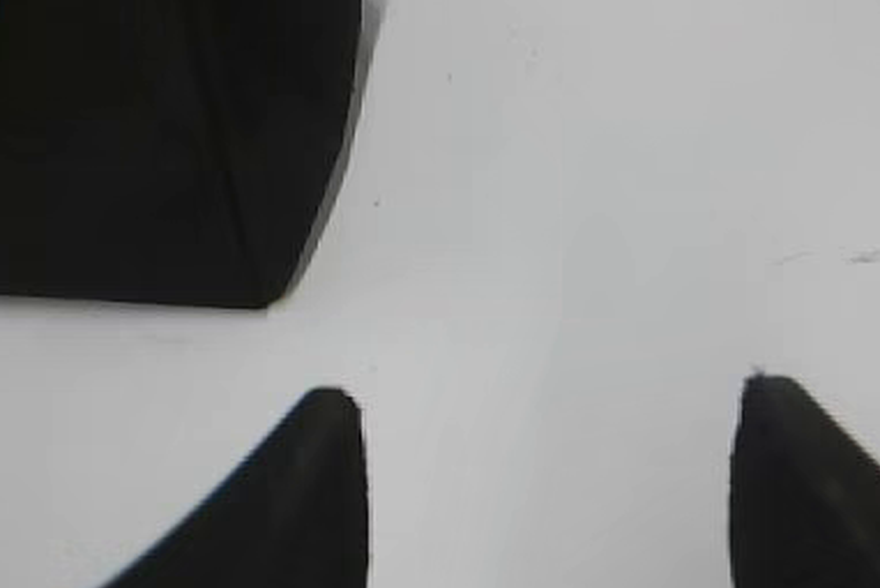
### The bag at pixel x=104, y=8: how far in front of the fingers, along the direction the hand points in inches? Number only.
7.8

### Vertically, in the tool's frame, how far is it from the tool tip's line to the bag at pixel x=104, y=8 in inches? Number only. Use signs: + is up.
+0.2

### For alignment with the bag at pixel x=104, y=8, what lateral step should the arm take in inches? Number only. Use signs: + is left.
+4.5

